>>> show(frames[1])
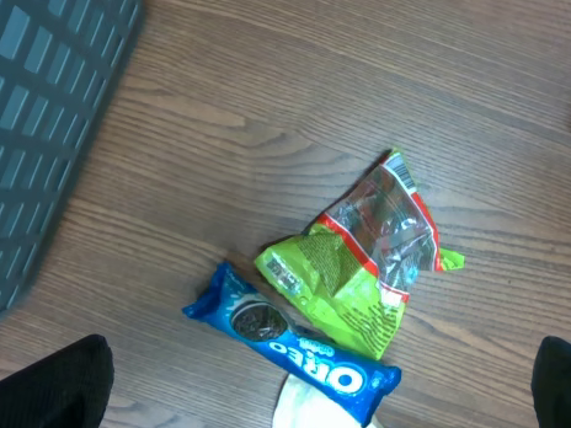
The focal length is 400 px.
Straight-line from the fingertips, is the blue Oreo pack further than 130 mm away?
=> yep
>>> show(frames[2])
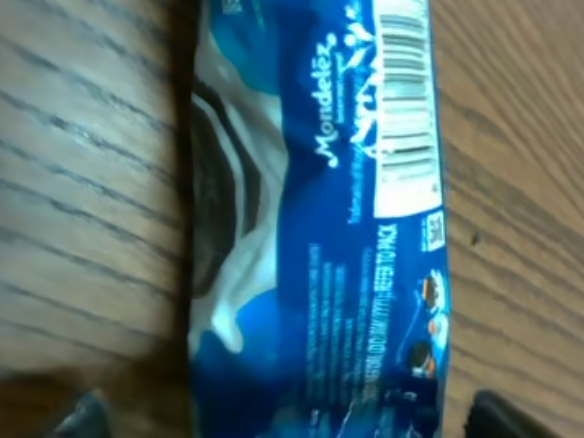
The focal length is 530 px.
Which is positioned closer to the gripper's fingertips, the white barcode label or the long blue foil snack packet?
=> long blue foil snack packet
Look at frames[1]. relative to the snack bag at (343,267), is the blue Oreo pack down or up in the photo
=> down
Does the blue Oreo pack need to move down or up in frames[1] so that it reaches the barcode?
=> up
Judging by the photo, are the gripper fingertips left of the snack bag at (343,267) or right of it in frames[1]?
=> left
